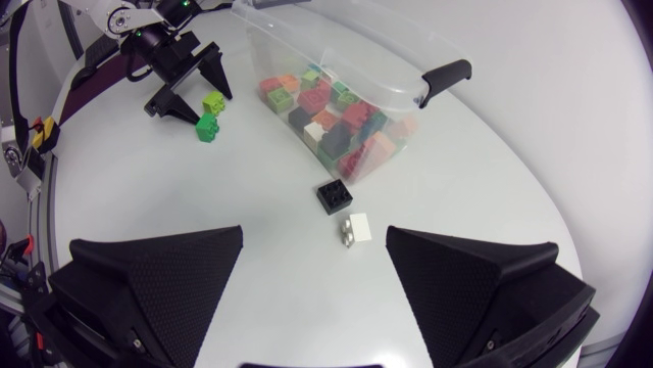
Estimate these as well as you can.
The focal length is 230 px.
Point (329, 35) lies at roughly 36.2 cm from the camera.
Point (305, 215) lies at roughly 27.8 cm from the camera.
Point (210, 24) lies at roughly 59.9 cm from the camera.
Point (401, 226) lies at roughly 27.9 cm from the camera.
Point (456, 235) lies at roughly 27.5 cm from the camera.
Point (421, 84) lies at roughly 14.8 cm from the camera.
